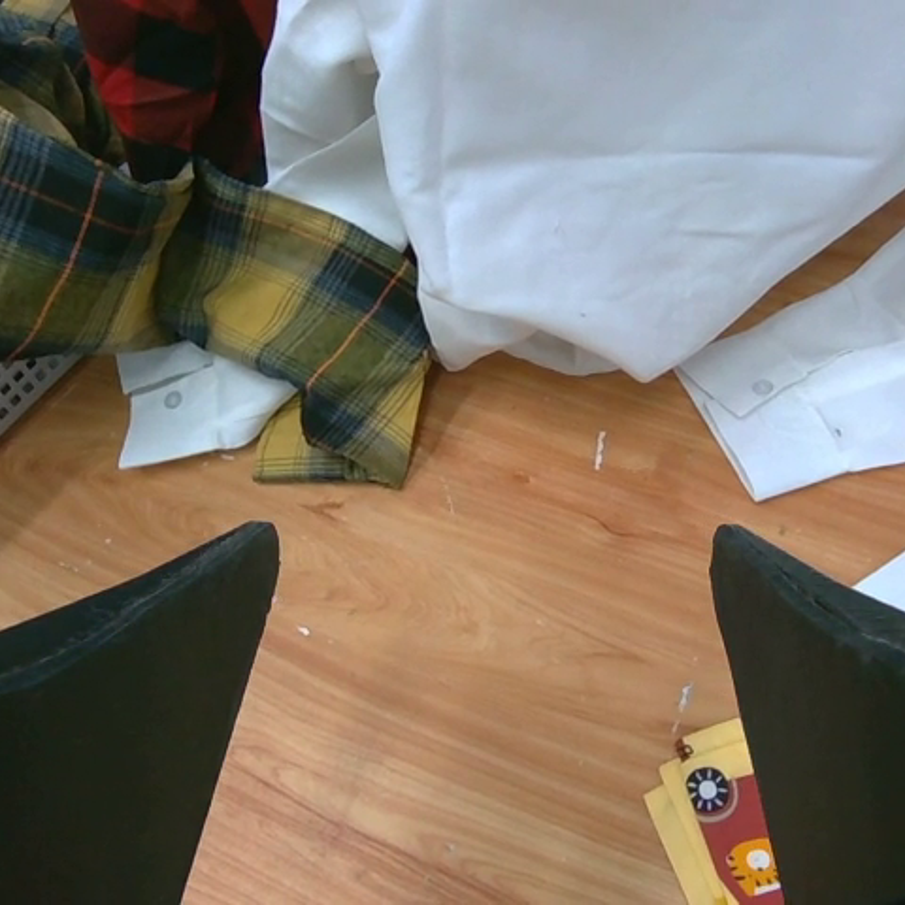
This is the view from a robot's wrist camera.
What direction, left or right, puts the gripper in line with the plaid shirt seen at 51,253? -> Left
How far should I advance the hand so its fingertips are level with the plaid shirt seen at 51,253? No need to be exact. -> 8 in
